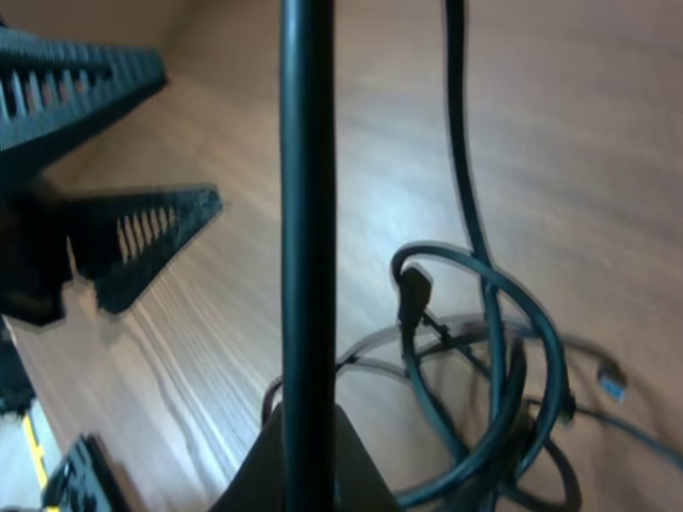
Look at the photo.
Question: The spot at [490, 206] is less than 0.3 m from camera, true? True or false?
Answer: False

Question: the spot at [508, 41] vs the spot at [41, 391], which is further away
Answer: The spot at [41, 391]

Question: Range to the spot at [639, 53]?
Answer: About 0.388 m

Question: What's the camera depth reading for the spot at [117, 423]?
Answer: About 0.542 m

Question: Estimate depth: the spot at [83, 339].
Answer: About 0.624 m

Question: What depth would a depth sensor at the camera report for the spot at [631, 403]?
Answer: About 0.319 m

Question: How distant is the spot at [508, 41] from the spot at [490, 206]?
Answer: About 0.171 m

